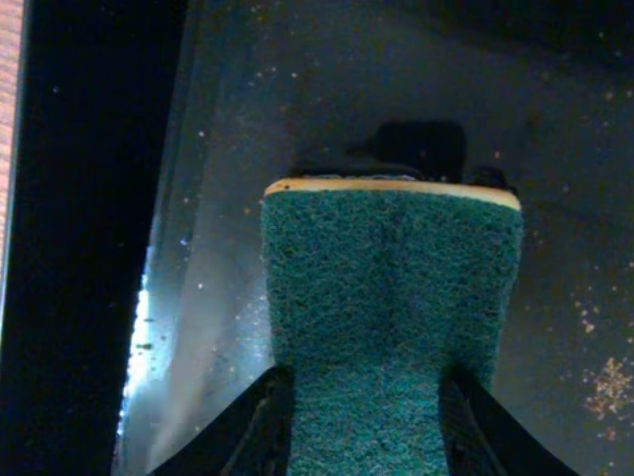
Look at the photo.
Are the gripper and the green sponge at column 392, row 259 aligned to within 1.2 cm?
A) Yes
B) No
B) No

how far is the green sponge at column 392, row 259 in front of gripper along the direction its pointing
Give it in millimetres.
6 mm.

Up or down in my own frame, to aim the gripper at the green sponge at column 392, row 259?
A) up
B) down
A) up

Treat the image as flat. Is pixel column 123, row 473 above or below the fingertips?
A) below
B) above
A) below

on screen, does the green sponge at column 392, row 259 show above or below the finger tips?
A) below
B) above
B) above

